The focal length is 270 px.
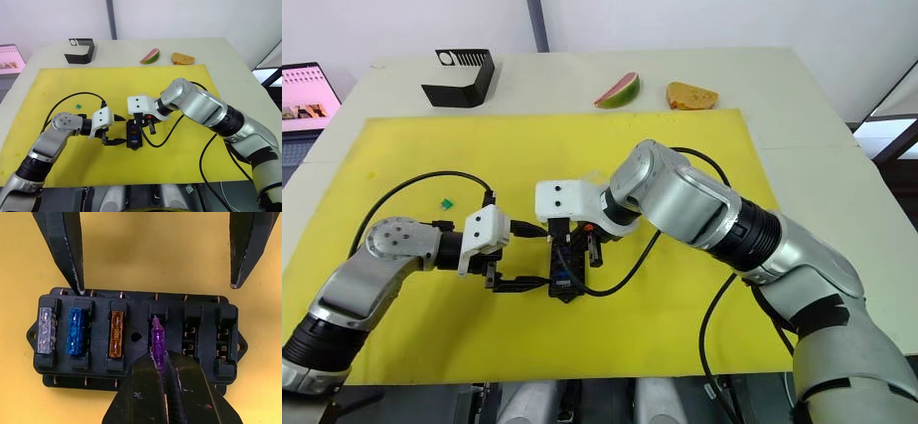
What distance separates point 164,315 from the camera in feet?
0.413

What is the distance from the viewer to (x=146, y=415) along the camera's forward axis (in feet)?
0.196

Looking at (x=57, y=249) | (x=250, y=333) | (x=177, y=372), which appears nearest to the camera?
(x=177, y=372)

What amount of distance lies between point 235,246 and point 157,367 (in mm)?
66

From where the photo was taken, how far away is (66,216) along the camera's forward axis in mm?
102

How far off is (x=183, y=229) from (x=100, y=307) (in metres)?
0.069

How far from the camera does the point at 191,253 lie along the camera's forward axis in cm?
15.4

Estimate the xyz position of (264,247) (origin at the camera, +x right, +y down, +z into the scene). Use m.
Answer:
(0.048, -0.028, 0.106)

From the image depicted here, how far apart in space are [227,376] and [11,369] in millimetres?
110

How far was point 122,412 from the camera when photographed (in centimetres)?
6.3

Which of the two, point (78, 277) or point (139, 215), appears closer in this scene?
point (78, 277)

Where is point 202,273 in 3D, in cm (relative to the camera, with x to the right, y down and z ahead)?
(3.4, -2.5, 15.0)

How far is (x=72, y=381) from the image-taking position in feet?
0.426

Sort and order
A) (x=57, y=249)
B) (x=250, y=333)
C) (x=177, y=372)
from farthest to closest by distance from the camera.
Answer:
(x=250, y=333)
(x=57, y=249)
(x=177, y=372)

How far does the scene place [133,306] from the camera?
0.130 m

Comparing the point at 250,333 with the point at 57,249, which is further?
the point at 250,333

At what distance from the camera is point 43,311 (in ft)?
0.405

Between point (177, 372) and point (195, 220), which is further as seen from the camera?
point (195, 220)

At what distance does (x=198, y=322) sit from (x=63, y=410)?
0.082 metres

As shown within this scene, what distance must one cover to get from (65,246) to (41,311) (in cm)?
3.6

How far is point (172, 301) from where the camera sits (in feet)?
0.422

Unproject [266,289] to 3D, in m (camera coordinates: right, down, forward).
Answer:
(0.069, -0.015, 0.147)

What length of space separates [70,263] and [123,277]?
1.77 inches
